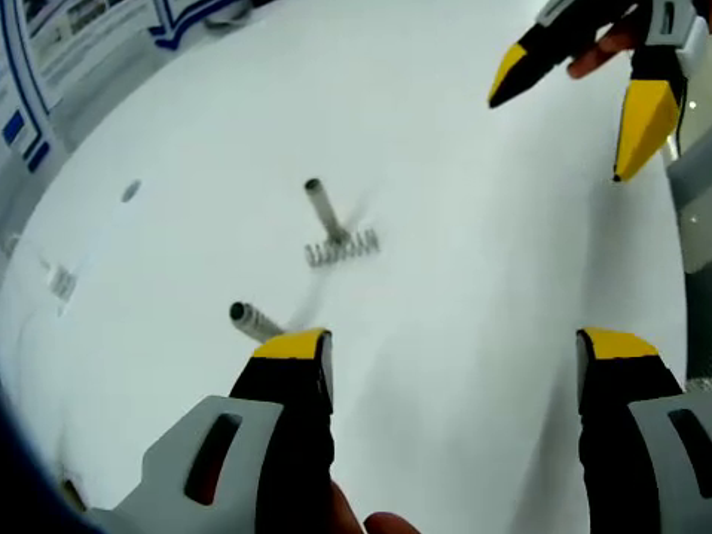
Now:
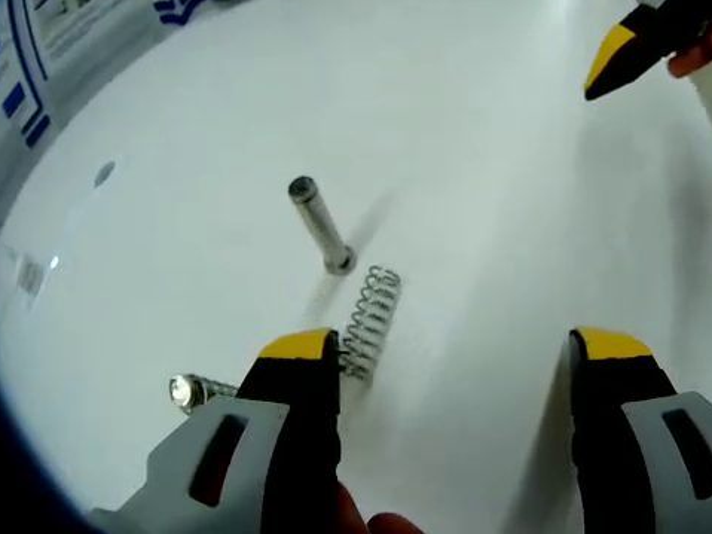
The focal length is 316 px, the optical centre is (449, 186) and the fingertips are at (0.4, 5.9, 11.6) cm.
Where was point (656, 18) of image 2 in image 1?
[548, 34]
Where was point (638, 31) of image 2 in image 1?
[530, 49]
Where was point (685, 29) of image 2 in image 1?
[580, 38]
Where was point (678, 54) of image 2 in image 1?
[575, 60]
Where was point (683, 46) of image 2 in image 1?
[578, 53]
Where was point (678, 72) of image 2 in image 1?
[575, 74]
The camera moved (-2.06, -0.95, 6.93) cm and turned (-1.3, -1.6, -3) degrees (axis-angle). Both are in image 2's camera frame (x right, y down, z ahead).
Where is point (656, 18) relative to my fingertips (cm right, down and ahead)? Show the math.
In image 1: (548, 34)
Lens distortion: too large to triangulate
Estimated depth ≈ 12.8 cm
Right of the camera ≈ 11.4 cm
Down from the camera ≈ -9.2 cm
Offset = (right, down, depth) - fingertips = (11.4, -9.2, 12.8) - (0.4, 5.9, 11.6) = (11.0, -15.1, 1.2) cm
Between the fingers? no
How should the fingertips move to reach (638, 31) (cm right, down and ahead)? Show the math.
In image 1: (530, 49)
Lens distortion: too large to triangulate
Estimated depth ≈ 13.4 cm
Right of the camera ≈ 10.2 cm
Down from the camera ≈ -8.3 cm
Offset = (right, down, depth) - fingertips = (10.2, -8.3, 13.4) - (0.4, 5.9, 11.6) = (9.8, -14.2, 1.8) cm
Between the fingers? no
